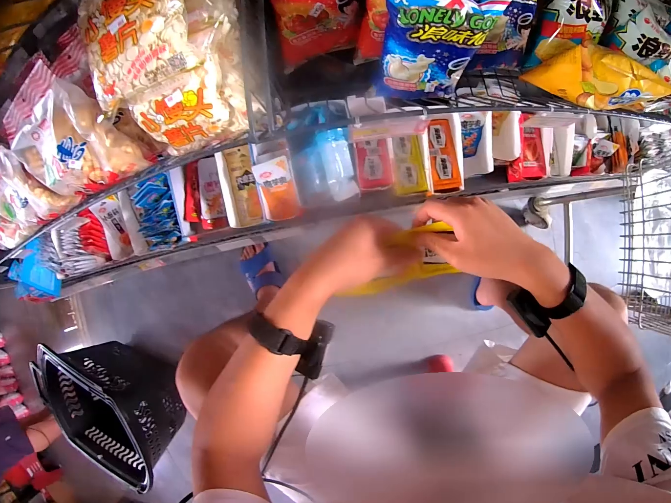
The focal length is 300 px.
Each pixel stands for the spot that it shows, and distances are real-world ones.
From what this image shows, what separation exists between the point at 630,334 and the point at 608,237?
810 millimetres

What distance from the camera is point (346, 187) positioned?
576 millimetres

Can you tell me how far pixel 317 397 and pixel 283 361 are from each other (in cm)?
18.2

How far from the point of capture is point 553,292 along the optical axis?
251mm

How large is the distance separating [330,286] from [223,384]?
15.6 cm

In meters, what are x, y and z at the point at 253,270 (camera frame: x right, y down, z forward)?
(-0.229, 0.053, 0.820)

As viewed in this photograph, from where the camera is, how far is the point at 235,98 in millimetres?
339

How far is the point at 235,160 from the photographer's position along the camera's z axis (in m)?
0.601

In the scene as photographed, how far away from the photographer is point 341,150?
54.5 centimetres

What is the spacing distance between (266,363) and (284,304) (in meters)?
0.063

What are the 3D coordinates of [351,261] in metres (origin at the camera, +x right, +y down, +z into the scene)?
(0.016, 0.010, 0.309)

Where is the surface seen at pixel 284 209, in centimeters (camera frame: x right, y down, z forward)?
(-10.8, -8.8, 62.5)

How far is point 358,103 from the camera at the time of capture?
52.9 centimetres

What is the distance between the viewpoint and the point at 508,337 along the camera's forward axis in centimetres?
74.9

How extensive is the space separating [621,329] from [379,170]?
1.688ft

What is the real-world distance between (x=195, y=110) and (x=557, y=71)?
0.499m

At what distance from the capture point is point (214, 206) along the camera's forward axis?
62.3cm

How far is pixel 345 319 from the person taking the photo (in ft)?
2.626
